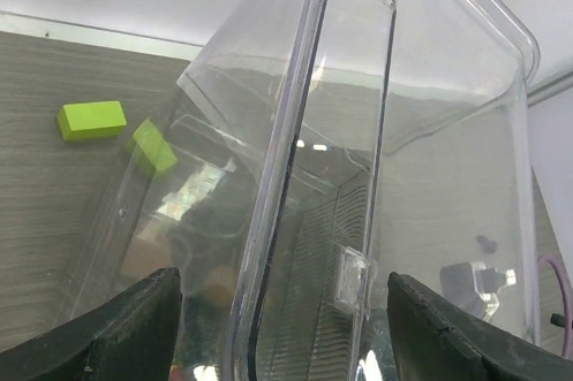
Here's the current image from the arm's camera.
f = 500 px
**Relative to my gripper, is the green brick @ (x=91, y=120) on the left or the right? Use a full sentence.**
To grasp the green brick @ (x=91, y=120), the jaws have to slide left.

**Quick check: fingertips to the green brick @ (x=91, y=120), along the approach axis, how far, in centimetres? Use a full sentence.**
Counting only the direction the gripper points, the green brick @ (x=91, y=120) is ahead of the jaw tips by 26.1 cm.

